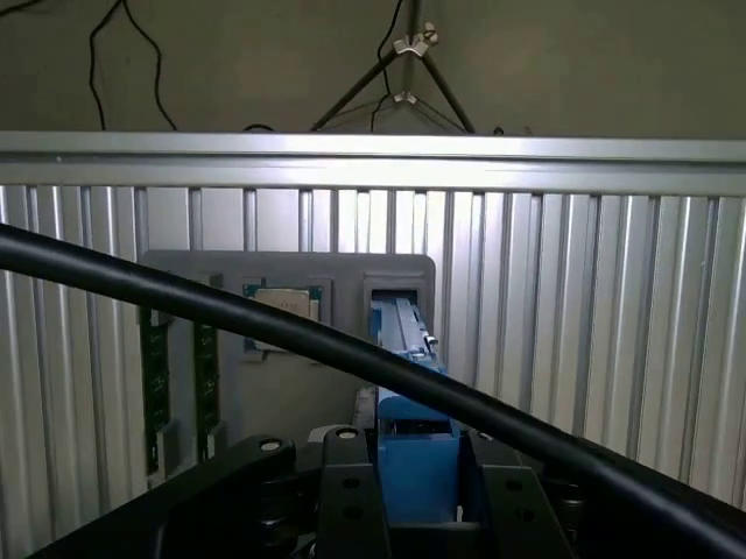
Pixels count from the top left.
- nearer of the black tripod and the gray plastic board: the gray plastic board
